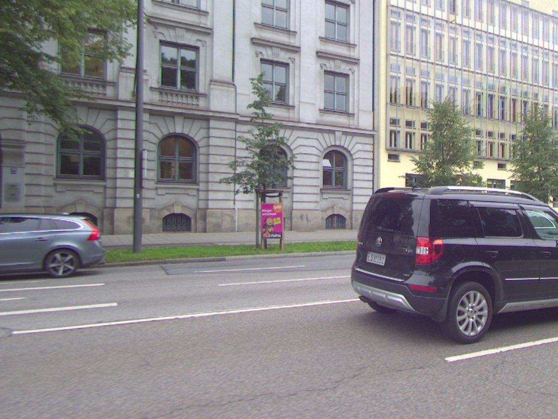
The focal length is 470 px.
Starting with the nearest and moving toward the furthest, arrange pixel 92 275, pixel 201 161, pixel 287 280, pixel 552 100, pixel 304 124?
pixel 287 280, pixel 92 275, pixel 201 161, pixel 304 124, pixel 552 100

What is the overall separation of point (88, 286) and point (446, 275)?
255 inches

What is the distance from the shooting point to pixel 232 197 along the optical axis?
25.9 metres

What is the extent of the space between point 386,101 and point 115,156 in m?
16.1

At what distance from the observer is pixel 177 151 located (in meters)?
29.4

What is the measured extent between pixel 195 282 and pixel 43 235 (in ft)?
14.4

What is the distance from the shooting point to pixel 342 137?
1118 inches

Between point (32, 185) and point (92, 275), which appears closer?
point (92, 275)

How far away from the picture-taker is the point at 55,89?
15248 mm

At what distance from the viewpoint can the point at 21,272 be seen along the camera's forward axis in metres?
11.5

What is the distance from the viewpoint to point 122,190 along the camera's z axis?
23.5 m

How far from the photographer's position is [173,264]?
41.6ft

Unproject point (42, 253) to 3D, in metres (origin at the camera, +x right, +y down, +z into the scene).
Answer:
(-5.17, 0.93, 11.35)

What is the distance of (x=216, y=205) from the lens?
2512 centimetres

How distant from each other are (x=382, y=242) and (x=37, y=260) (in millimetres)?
9321

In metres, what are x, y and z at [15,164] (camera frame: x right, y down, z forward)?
(-11.00, -1.83, 21.85)

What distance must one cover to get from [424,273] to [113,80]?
71.7 ft

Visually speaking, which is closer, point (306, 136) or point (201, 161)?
point (201, 161)

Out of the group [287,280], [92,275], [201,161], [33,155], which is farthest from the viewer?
[201,161]

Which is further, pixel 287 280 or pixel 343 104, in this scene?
pixel 343 104

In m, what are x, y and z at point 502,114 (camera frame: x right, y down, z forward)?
(16.91, -6.95, 33.50)

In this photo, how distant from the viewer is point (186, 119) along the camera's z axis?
980 inches

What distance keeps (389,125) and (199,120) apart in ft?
39.4
